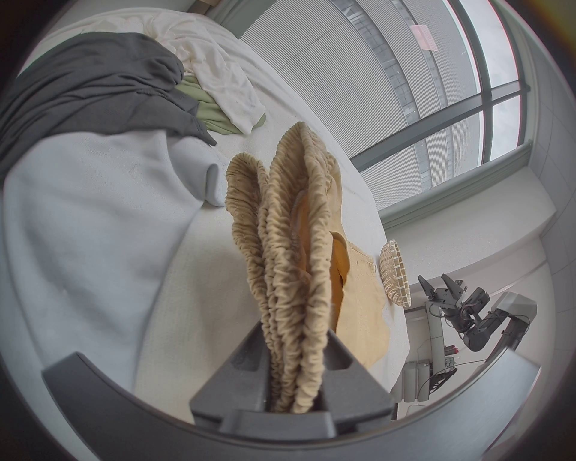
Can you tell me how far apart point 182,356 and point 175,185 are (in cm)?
12.1

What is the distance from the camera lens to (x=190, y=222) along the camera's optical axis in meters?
0.111

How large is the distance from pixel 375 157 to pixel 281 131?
4.062 feet

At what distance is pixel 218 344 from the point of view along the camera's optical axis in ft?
0.313

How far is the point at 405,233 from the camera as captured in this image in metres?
1.683

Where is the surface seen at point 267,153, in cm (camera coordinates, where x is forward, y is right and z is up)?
(23.5, -3.3, 12.4)

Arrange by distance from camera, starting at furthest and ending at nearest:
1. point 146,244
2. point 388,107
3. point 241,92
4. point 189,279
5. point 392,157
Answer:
point 392,157 > point 388,107 > point 241,92 > point 189,279 > point 146,244

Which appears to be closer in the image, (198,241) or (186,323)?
(186,323)

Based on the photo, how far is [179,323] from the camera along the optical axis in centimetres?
8.3

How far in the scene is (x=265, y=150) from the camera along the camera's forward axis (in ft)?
0.772

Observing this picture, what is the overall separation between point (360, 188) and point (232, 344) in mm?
956

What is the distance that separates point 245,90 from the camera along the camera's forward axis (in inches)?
8.02

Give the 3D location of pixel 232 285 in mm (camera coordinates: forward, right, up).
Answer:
(125, -47, -47)

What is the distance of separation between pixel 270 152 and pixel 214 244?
18.5 centimetres

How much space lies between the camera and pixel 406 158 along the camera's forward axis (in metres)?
1.144

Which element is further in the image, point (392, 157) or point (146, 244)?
point (392, 157)

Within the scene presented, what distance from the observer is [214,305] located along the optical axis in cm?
10.7

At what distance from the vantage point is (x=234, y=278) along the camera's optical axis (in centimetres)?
12.9

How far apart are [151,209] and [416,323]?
9.424 feet

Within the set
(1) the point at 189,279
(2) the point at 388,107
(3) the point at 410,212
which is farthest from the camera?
(3) the point at 410,212

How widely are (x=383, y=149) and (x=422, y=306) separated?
2101 millimetres

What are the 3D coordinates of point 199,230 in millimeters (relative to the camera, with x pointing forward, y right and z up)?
(119, -74, 0)

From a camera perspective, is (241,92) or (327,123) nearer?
(241,92)
